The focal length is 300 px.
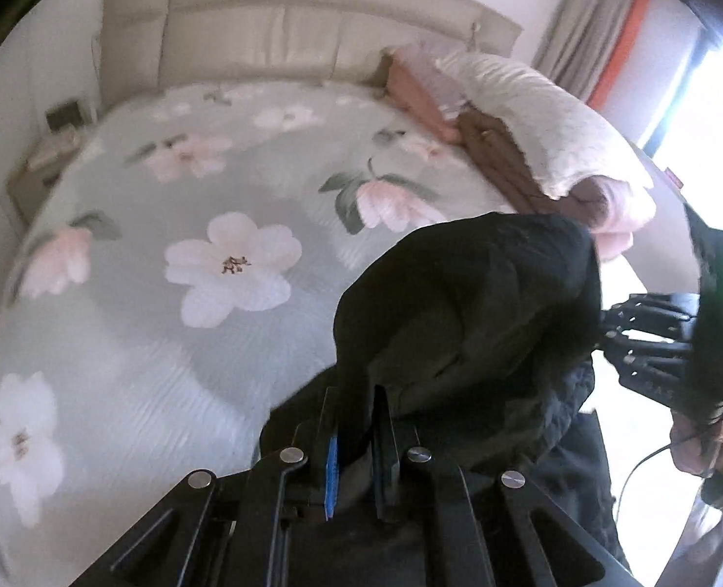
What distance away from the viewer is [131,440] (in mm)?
209

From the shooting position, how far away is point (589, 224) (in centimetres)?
52.1

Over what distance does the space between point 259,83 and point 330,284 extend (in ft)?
3.22

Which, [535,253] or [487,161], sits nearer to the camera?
[535,253]

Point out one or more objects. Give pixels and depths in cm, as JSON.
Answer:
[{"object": "floral bedspread", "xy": [179, 355], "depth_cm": 28.0}, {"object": "black garment", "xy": [467, 316], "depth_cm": 12.1}]

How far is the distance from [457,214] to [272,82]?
89.5cm

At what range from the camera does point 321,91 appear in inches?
35.60

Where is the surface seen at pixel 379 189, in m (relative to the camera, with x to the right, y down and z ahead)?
(0.033, -0.198, 0.551)

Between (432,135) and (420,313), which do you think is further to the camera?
(432,135)

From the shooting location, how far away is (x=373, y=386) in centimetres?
10.8

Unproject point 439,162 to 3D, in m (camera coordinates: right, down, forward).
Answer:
(0.198, -0.339, 0.708)

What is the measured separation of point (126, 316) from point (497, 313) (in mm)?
387

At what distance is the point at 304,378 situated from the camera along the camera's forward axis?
300mm

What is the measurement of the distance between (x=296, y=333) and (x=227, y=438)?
13.8cm

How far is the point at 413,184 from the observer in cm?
59.7

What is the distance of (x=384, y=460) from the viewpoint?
0.252 ft

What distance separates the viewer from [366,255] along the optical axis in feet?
1.41

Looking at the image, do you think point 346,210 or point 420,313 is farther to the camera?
point 346,210
